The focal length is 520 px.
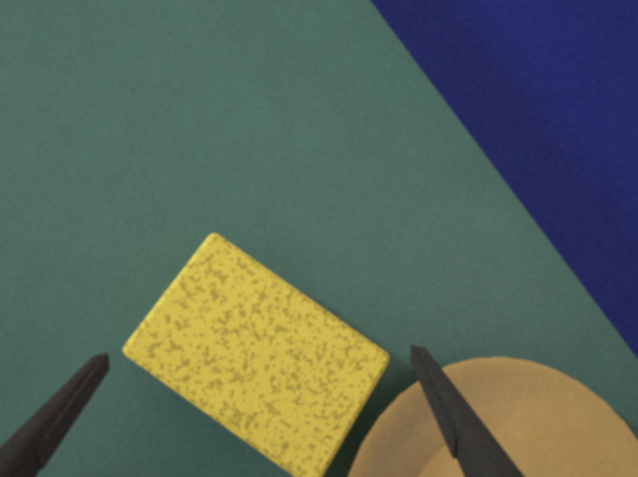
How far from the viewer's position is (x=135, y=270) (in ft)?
0.784

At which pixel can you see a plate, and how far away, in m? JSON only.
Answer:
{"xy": [540, 437], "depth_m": 0.250}

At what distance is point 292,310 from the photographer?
21.4 cm

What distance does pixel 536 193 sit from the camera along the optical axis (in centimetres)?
129.3

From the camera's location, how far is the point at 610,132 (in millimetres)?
1374

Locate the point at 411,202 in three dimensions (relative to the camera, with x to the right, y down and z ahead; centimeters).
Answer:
(4.8, -1.9, 27.2)

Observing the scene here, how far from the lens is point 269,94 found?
271 millimetres

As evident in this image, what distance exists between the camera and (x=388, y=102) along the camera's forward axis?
28.2 centimetres

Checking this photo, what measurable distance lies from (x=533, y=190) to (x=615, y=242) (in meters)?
0.237

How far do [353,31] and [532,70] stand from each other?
1262 mm

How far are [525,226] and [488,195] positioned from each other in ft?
0.084

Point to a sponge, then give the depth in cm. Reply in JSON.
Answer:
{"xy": [259, 358], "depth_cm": 20.7}

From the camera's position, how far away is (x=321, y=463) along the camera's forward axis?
7.98 inches

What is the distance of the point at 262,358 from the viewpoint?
0.207m

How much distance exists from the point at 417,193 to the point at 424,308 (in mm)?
60

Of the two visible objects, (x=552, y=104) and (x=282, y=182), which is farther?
(x=552, y=104)

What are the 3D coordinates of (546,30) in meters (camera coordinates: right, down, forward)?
(0.625, -0.573, 1.415)
